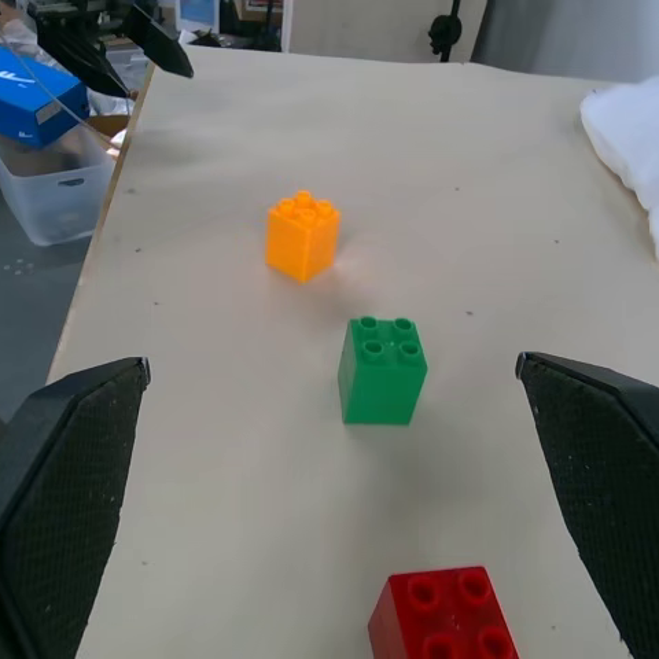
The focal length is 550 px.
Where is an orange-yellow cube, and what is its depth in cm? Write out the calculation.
Pixel: (302, 225)
Edges: (296, 278), (307, 193)
Apparent span = √((307 − 296)² + (278 − 193)²) = 86 px
Actual span ≈ 5.0 cm
Depth = focal length × actual span ÷ apparent span = 550 × 5.0 ÷ 86 = 32.0 cm
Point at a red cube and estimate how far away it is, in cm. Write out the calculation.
Pixel: (440, 614)
Edges: (374, 613), (501, 613)
Apparent span = 501 − 374 = 127 px
Actual span ≈ 3.8 cm
Depth = focal length × actual span ÷ apparent span = 550 × 3.8 ÷ 127 = 16.5 cm
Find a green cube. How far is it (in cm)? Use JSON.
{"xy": [382, 370], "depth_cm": 22.5}
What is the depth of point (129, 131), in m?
0.46
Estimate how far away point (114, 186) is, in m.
0.39
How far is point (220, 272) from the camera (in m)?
0.32
